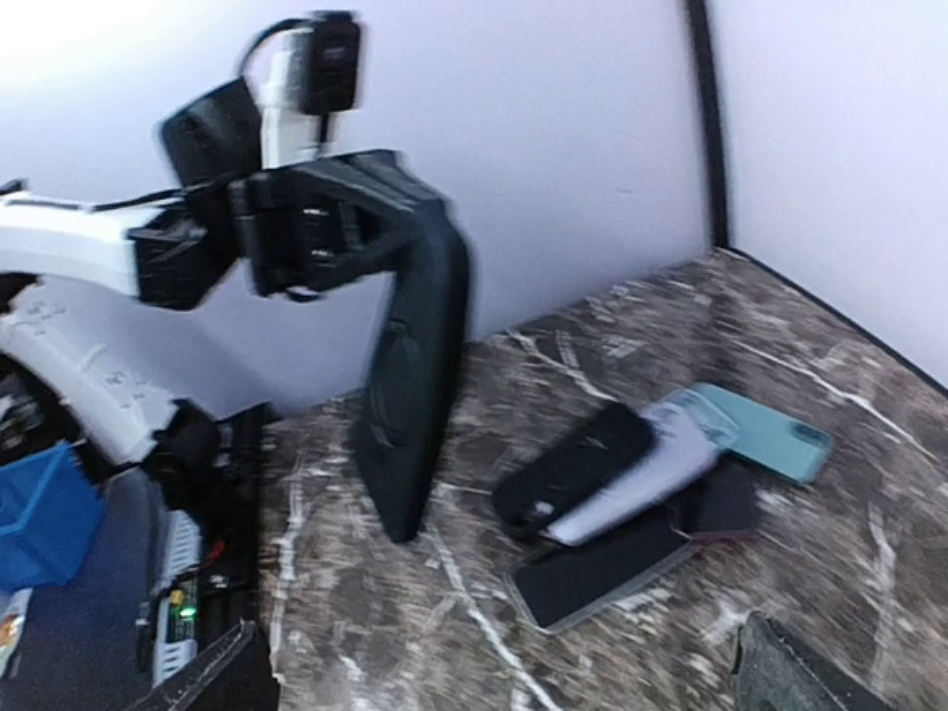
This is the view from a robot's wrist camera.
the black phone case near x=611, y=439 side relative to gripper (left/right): right
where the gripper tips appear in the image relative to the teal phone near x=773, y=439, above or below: below
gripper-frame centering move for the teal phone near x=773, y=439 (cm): 23.8 right, 15.7 down
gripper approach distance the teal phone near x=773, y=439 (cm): 32.8
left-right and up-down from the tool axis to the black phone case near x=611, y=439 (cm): 8.9 right, 16.1 down
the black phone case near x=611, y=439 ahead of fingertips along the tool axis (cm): 34.0
